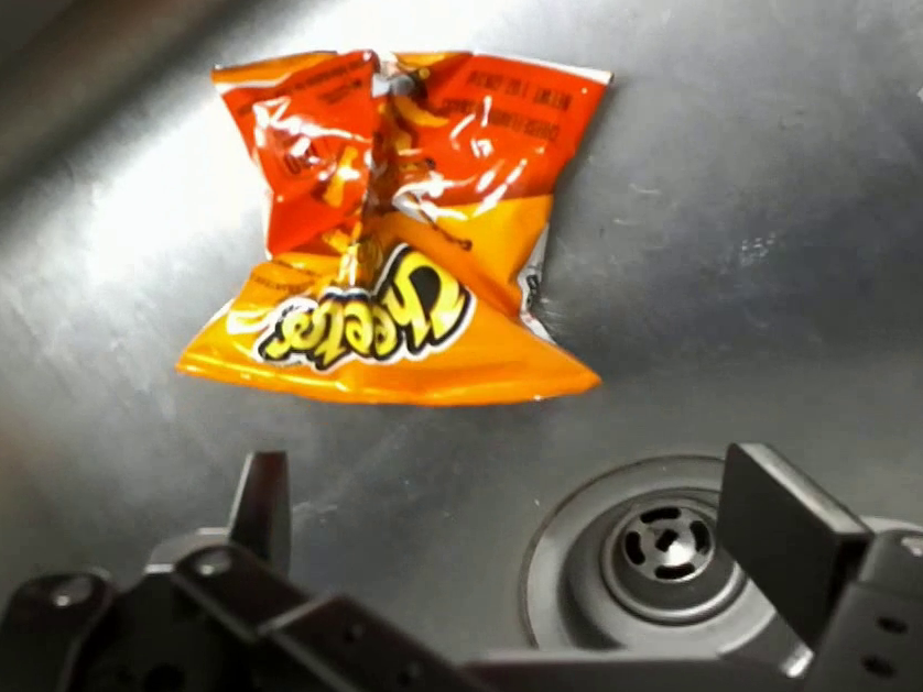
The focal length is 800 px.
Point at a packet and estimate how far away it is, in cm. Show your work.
Pixel: (412, 144)
Edges: (387, 402), (399, 54)
Size in the image = √((399 - 387)² + (402 - 54)²) = 348 px
True size ≈ 10.6 cm
Distance from the camera = focal length · true size / size in the image = 800 · 10.6 / 348 = 24.4 cm
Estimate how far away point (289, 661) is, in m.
0.090
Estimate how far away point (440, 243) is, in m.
0.240
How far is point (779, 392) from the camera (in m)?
0.260
